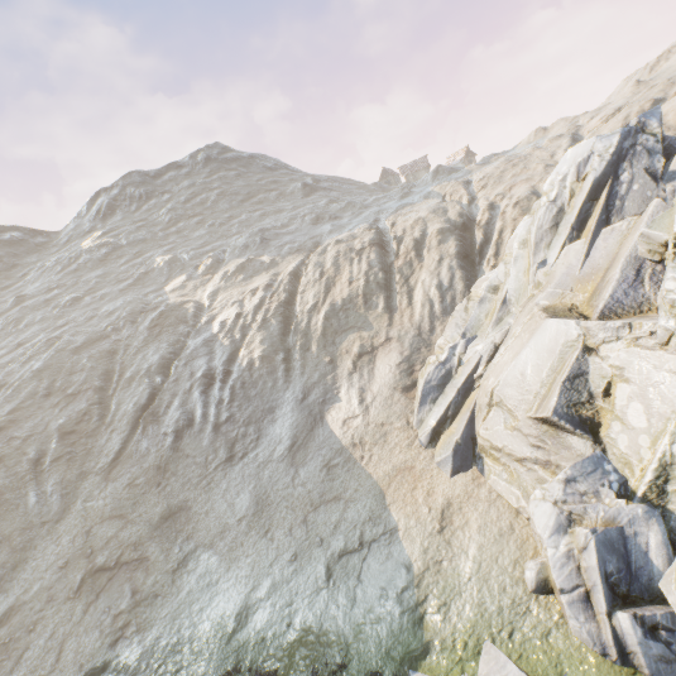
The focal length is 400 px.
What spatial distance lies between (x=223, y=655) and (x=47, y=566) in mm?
12925

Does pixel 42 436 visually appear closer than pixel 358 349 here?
No

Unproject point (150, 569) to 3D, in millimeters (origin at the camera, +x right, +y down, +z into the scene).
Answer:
(-8944, 11066, 19918)

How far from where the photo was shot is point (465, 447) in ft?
58.6

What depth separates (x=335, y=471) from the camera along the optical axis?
69.2 feet

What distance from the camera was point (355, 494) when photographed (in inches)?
757

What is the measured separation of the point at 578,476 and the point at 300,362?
20208 mm

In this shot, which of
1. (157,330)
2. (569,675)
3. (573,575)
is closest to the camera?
(569,675)

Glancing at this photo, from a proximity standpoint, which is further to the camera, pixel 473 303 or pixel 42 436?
pixel 42 436

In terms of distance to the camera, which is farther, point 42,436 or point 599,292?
point 42,436

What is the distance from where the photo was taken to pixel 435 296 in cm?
2796

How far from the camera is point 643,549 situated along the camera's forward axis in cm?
1032

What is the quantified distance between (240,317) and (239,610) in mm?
25791

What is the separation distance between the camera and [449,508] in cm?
1618

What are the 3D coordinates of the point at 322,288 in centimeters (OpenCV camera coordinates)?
(-132, -443, 3605)

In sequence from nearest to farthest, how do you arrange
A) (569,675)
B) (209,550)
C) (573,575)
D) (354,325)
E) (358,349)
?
(569,675) → (573,575) → (209,550) → (358,349) → (354,325)

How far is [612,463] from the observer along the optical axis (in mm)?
12184

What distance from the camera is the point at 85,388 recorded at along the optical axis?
116 feet

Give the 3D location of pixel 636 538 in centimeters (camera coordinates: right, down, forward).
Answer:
(781, 525, 1050)

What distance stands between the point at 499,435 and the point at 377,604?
778 centimetres

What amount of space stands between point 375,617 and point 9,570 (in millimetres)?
20771

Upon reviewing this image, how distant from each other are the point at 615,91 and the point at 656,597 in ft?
223

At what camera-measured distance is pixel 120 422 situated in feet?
99.9
